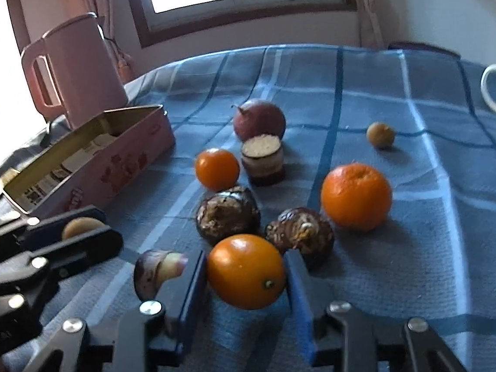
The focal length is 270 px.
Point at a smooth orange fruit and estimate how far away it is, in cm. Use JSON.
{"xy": [245, 267], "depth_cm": 10.1}
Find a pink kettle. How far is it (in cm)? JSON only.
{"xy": [85, 79], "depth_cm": 40.5}
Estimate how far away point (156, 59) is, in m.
1.127
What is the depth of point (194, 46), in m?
1.213
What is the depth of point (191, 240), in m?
0.182
